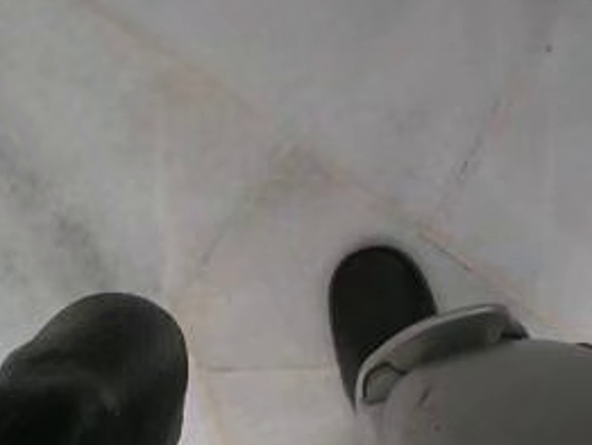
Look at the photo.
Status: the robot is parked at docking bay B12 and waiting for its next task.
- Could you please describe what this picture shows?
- The picture looks down at a pale, tiled floor with faint seams, with two dark, rounded tips and a grey part coming in from the bottom edge.
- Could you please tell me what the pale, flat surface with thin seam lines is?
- A tiled floor.
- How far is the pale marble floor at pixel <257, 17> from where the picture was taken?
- 578 mm.
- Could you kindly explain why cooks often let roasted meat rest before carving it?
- Resting helps the meat hold on to its juices when it is cut.
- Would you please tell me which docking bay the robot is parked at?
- Docking bay B12.
